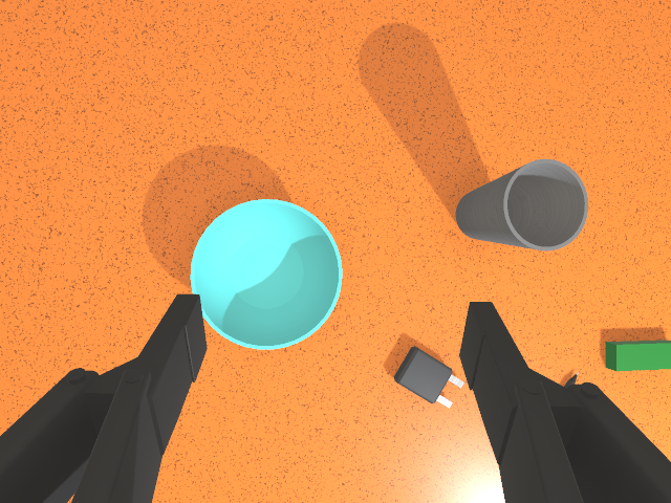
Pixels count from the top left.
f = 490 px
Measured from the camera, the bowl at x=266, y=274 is 438 mm away.
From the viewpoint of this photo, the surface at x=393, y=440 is 462 mm away.
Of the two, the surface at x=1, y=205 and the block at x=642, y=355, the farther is the block at x=642, y=355.
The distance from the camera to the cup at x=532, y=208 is 429 mm.
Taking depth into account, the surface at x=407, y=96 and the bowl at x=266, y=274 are 213 mm apart.
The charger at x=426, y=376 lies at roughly 451 mm from the camera.
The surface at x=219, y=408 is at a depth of 436 mm.
